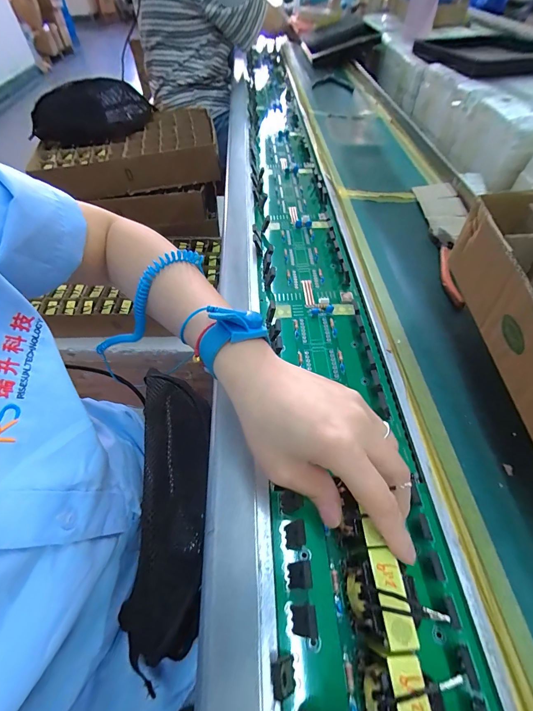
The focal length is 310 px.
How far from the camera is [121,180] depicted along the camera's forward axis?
69.5cm

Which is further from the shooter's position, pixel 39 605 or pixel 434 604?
pixel 434 604

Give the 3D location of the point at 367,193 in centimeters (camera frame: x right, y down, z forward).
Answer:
(16.6, -26.5, 51.3)

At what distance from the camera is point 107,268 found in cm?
28.6

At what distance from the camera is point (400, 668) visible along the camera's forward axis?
0.154m

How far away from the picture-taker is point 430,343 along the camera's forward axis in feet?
1.169

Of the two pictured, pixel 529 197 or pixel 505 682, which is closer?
pixel 505 682

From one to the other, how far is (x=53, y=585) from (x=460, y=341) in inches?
15.66

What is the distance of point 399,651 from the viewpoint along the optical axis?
15.8 cm

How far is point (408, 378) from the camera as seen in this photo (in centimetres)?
30.4

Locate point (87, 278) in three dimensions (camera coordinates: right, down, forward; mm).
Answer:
(-174, -74, 302)

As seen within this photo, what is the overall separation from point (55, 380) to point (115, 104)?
876 millimetres

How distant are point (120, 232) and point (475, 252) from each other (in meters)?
0.315

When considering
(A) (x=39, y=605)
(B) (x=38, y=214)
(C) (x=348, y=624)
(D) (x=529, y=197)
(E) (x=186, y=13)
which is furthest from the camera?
(E) (x=186, y=13)

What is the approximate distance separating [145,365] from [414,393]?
0.548 m

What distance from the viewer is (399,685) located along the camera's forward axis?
15.0cm

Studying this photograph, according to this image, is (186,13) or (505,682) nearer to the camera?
(505,682)

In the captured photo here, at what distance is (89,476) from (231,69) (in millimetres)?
1444

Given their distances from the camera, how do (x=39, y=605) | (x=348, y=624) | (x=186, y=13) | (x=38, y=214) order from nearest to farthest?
1. (x=39, y=605)
2. (x=348, y=624)
3. (x=38, y=214)
4. (x=186, y=13)

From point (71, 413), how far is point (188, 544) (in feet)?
0.576

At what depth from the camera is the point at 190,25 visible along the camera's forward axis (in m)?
1.007

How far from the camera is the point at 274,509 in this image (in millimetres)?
239

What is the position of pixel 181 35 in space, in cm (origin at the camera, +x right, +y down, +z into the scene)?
(-28.3, -105.8, 103.2)
